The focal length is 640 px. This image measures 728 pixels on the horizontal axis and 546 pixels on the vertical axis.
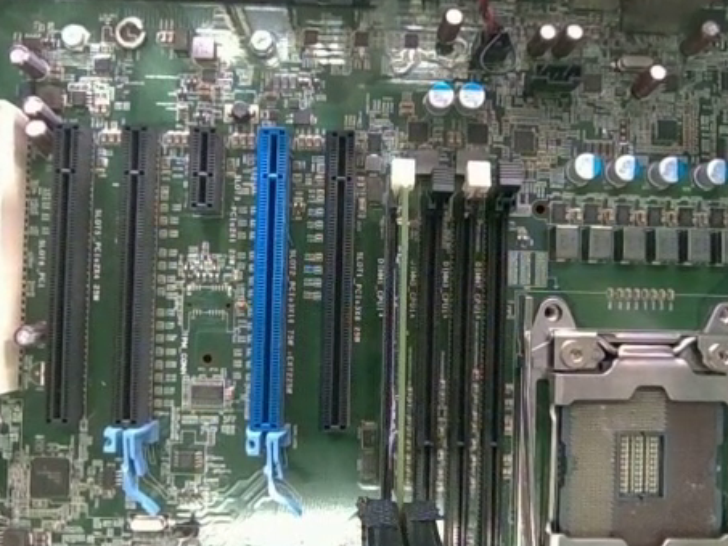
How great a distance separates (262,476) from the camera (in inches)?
7.62

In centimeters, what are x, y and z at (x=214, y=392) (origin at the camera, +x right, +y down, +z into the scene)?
(-4.6, 3.7, 19.5)

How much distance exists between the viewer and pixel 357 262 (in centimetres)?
19.7

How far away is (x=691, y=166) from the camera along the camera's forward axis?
0.201 meters

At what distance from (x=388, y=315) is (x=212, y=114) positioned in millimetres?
83

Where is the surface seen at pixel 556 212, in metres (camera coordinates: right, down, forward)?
(0.061, -0.019, 0.199)

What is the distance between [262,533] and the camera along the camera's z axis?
193 millimetres

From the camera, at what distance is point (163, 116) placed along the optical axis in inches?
7.83

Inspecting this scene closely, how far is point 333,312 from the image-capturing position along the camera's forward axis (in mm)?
194

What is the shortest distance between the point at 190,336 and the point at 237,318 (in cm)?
1.5

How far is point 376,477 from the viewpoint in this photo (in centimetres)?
19.5

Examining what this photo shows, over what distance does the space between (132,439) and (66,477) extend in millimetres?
32

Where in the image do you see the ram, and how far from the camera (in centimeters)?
[402,344], 19.5 centimeters

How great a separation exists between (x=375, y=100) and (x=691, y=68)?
4.05 inches

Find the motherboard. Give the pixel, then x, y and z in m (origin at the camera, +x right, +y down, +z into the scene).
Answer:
[217,310], at (-0.045, 0.012, 0.196)

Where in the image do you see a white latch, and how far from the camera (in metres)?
(402, 174), 0.179 metres

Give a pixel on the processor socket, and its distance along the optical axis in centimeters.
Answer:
[643, 447], 19.4 centimeters

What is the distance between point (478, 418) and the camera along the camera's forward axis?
7.66 inches
